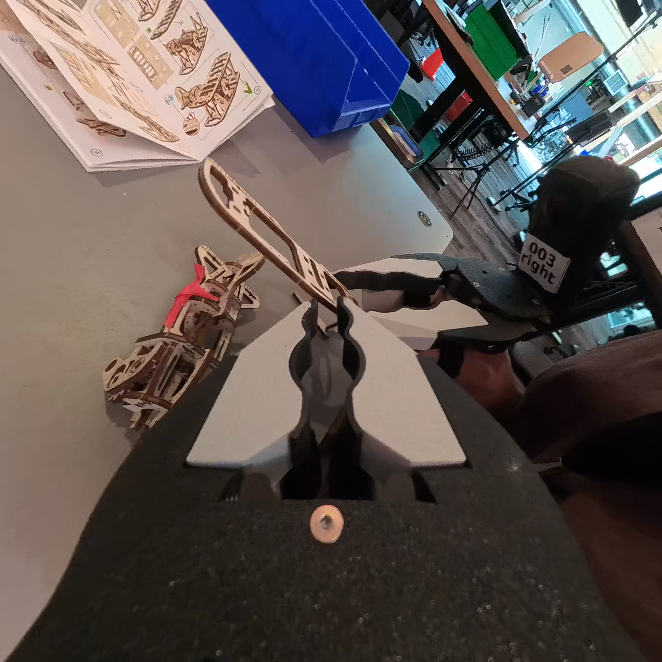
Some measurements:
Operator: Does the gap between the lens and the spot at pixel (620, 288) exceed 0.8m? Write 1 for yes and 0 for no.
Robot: 0
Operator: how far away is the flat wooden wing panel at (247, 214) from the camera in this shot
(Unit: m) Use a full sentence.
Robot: The camera sees the flat wooden wing panel at (247, 214) at a depth of 0.121m.
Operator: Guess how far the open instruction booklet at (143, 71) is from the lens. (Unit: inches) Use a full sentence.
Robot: The camera sees the open instruction booklet at (143, 71) at a depth of 9.7in.
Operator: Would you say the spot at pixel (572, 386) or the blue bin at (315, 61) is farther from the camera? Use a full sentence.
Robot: Checking the spot at pixel (572, 386) against the blue bin at (315, 61), the farther from the camera turns out to be the blue bin at (315, 61).
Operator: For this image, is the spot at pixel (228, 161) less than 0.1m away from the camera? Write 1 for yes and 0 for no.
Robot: 0
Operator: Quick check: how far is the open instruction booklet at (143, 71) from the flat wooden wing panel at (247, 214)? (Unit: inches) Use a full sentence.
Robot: Measured point to point, the open instruction booklet at (143, 71) and the flat wooden wing panel at (247, 214) are 10.1in apart.
